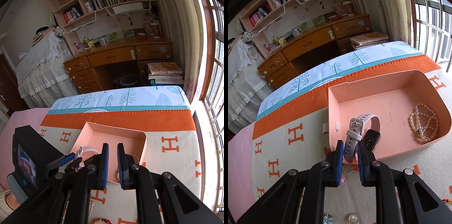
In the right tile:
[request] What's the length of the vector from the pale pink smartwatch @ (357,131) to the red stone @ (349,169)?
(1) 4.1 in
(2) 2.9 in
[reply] (2)
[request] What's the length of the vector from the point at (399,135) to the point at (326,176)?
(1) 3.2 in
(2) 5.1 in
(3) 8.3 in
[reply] (2)
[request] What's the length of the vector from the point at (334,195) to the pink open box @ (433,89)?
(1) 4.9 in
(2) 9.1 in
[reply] (2)
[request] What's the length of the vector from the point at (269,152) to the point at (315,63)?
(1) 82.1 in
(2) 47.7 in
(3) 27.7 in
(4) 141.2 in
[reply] (2)
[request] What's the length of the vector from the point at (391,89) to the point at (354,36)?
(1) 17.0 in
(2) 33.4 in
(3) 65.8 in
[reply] (2)
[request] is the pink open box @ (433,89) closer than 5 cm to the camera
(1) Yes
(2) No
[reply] (2)
